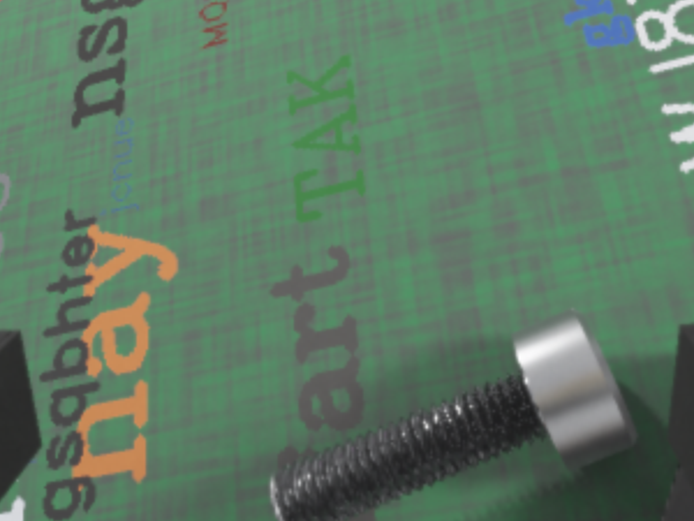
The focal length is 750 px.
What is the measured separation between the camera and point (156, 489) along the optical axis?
7.94 inches

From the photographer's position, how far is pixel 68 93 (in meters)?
0.260

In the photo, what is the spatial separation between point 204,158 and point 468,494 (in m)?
0.123

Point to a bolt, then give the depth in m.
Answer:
(468, 431), 0.157 m

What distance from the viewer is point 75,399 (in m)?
0.219

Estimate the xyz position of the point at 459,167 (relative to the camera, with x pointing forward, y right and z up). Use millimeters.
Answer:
(200, 30, 25)

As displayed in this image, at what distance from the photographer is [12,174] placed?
0.256 m

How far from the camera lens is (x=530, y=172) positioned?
0.629 feet

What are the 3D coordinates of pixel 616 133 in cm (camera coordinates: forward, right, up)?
(18.7, 7.0, 3.3)

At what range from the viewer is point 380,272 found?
7.81 inches

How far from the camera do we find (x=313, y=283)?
0.670 feet

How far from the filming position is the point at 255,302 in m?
0.209
